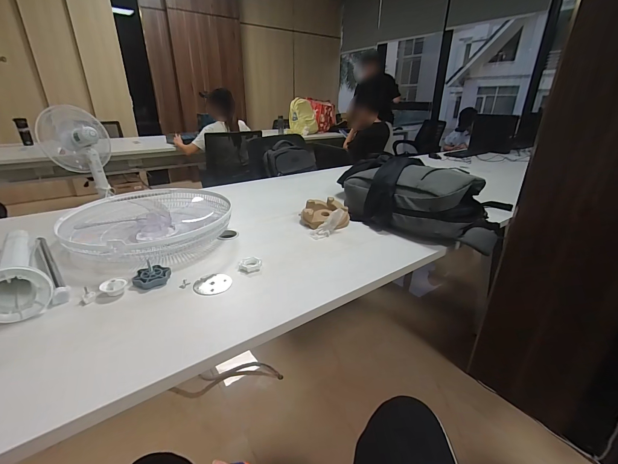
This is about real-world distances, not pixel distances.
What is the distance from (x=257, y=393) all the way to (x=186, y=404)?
284 mm

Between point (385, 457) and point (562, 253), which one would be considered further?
point (562, 253)

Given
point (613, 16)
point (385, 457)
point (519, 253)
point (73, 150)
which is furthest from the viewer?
point (73, 150)

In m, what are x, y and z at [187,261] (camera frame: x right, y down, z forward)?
(-0.308, 0.075, 0.763)

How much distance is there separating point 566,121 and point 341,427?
128.8 centimetres

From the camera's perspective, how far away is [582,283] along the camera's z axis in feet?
3.448

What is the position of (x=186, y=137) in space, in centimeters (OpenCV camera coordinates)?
(-107.7, -83.2, 264.0)

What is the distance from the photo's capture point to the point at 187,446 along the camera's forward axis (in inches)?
42.70

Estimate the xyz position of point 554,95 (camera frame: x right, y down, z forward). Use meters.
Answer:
(0.753, -0.419, 0.920)

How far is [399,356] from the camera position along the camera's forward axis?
55.50 inches

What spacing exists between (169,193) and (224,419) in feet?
2.963

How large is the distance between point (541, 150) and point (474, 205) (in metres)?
0.317

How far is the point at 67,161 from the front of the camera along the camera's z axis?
213.6 cm

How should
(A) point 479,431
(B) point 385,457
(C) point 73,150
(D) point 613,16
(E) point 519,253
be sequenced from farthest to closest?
(C) point 73,150 → (E) point 519,253 → (A) point 479,431 → (D) point 613,16 → (B) point 385,457

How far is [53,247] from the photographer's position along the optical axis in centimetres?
82.0

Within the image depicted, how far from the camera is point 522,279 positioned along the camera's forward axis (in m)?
1.376

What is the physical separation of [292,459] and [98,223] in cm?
102.9

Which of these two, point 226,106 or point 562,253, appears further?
point 226,106

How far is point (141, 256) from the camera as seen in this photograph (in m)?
0.706

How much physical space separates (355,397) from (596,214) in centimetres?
107.3

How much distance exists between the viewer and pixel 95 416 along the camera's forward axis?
410mm

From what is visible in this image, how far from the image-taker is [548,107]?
93.1cm

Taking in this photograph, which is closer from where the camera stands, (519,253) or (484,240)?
(484,240)
